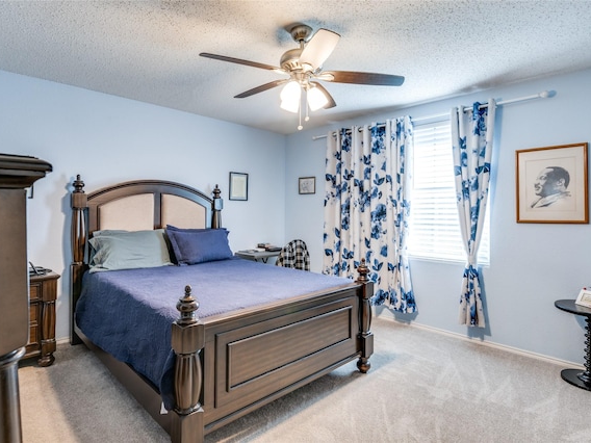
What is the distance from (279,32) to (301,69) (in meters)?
0.32

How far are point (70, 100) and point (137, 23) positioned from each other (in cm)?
161

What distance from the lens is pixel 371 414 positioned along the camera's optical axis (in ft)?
7.28

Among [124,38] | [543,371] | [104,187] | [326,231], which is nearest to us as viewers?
[124,38]

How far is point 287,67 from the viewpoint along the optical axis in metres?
2.31

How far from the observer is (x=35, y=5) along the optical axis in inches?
80.5

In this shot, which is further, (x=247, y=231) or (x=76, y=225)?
(x=247, y=231)

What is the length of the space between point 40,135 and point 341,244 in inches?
135

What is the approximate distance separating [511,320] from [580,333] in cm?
49

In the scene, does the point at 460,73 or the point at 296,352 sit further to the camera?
the point at 460,73

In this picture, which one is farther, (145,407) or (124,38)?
(124,38)

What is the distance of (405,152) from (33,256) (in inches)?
153

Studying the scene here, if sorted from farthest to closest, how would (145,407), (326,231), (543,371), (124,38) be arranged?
(326,231), (543,371), (124,38), (145,407)

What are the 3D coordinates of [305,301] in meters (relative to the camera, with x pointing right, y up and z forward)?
(0.06, -0.54, 2.34)

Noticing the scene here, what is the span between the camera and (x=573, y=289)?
298 centimetres

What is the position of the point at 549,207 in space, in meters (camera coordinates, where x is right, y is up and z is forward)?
(2.21, 0.12, 3.08)

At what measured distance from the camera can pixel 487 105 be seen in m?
3.35

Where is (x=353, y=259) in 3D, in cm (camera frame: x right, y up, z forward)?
(72, -47, 436)

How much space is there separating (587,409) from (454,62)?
265 centimetres

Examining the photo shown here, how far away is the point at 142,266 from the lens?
3.27 m

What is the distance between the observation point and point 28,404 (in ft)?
7.30

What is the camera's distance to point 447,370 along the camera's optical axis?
286cm

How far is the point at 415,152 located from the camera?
3.99m
